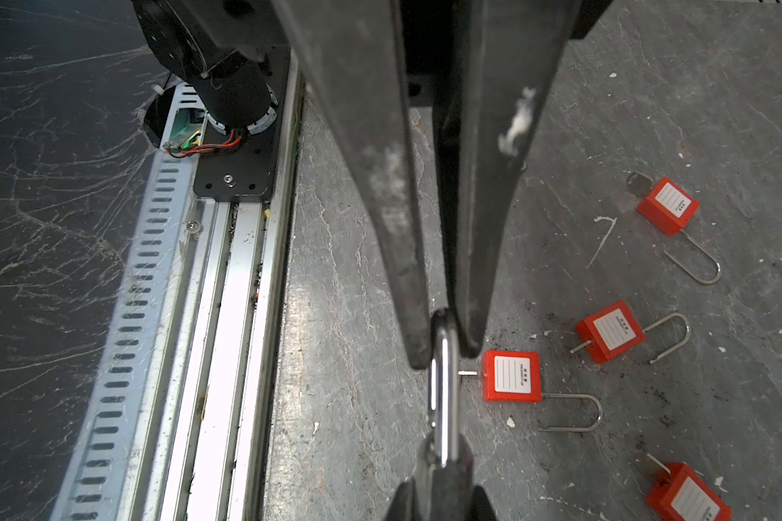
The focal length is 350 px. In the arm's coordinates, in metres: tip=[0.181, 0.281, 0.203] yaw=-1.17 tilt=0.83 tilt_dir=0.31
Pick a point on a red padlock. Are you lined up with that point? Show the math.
Red padlock: pixel (512, 376)
Spot straight below the gripper: (413, 461)
Error right in the image ≈ 0.080 m
Error up in the image ≈ 0.060 m
Image right, in the arm's axes = (cos(yaw), sin(yaw)) = (cos(-1.17), sin(-1.17)) = (0.390, -0.921)
Image up, in the arm's axes = (-sin(yaw), cos(yaw)) = (0.921, 0.390)
Move = error right × image right + error up × image up = 0.080 × (0.390, -0.921) + 0.060 × (0.921, 0.390) = (0.086, -0.050) m
Goal = tip + move = (0.181, 0.281) + (0.086, -0.050) = (0.267, 0.231) m
Distance to move = √(0.086² + (-0.050)²) = 0.099 m
Lined up (within 0.02 m)? 0.099 ≥ 0.02, so no
